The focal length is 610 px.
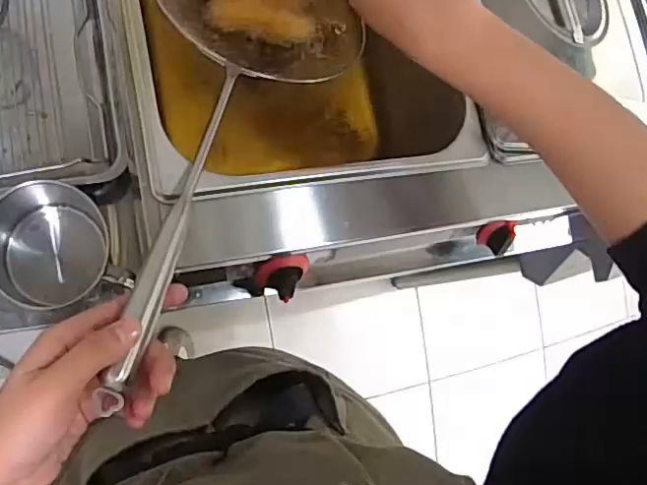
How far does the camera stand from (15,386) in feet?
0.868

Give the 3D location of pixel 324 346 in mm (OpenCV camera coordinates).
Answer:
(6, 249, 1446)

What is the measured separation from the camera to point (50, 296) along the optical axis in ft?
2.088

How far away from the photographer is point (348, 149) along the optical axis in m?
0.570

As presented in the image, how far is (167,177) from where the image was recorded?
38.4cm

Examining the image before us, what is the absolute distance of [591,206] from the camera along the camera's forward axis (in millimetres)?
331

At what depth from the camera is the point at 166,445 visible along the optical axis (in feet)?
1.446

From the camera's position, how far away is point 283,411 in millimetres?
468

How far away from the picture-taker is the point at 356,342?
148.9cm

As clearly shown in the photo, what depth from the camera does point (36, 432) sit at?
261 mm

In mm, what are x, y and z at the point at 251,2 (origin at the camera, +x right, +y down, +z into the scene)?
(-57, -223, 528)
